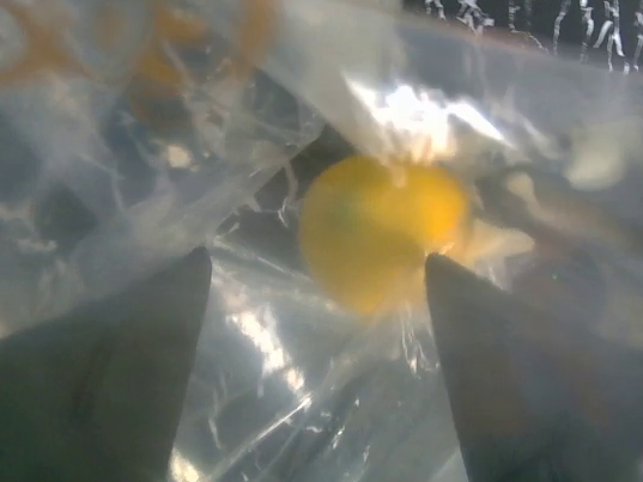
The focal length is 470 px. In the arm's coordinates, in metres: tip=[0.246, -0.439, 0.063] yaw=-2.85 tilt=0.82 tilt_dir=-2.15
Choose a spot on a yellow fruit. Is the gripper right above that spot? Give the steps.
Yellow fruit: pixel (372, 219)
Where the gripper would land: (238, 215)
Error right in the image ≈ 0.024 m
Error up in the image ≈ 0.008 m
Image right, in the arm's axes = (cos(yaw), sin(yaw)) = (cos(-2.85), sin(-2.85)) = (-0.958, -0.287)
Image up, in the arm's axes = (-sin(yaw), cos(yaw)) = (0.287, -0.958)
Move = error right × image right + error up × image up = 0.024 × (-0.958, -0.287) + 0.008 × (0.287, -0.958) = (-0.021, -0.015) m
Target = tip + move = (0.246, -0.439) + (-0.021, -0.015) = (0.225, -0.454) m
Length of the move = √((-0.021)² + (-0.015)²) = 0.026 m
Lined up (within 0.02 m)? 0.026 ≥ 0.02, so no
